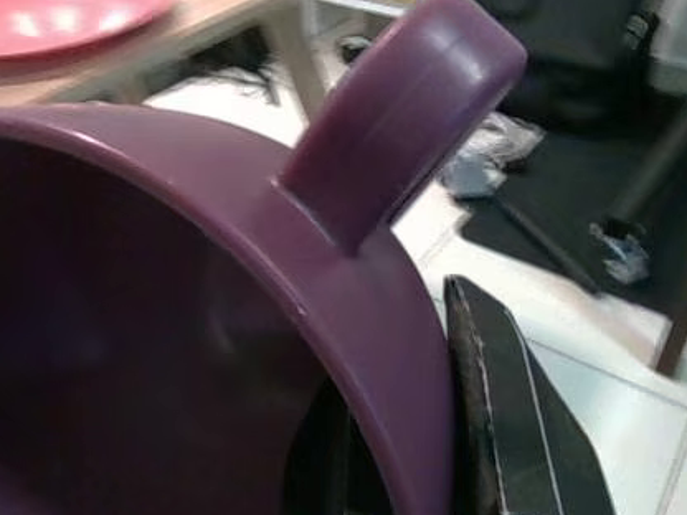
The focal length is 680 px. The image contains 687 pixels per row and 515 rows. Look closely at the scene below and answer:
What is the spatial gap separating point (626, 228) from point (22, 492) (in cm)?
119.5

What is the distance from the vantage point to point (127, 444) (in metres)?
0.126

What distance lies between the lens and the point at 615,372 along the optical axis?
3.544 ft

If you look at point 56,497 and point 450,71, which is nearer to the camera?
point 450,71

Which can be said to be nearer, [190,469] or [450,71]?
[450,71]

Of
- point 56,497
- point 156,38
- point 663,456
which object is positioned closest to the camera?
point 56,497

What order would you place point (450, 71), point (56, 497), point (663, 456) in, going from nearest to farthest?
point (450, 71) < point (56, 497) < point (663, 456)

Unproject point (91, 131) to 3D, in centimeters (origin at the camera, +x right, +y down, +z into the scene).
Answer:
(-2.4, -1.2, 6.4)

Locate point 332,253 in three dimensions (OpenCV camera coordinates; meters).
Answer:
(-0.001, -0.001, 0.067)

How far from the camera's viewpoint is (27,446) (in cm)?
12.0

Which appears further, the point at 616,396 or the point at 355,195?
the point at 616,396

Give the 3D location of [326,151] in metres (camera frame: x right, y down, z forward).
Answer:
(-0.002, -0.010, 0.065)

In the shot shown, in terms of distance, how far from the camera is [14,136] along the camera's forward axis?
65 mm

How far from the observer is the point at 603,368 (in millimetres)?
1084

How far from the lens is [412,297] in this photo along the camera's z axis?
0.249 ft

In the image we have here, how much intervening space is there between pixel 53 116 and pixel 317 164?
26 millimetres

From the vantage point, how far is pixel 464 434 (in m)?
0.073

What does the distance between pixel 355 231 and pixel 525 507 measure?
30 mm

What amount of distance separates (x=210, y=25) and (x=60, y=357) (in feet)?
1.558

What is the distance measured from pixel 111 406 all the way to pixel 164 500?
1.9cm

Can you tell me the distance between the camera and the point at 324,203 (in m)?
0.067

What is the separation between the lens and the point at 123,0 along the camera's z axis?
58.5 cm

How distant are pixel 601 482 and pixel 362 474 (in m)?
0.025
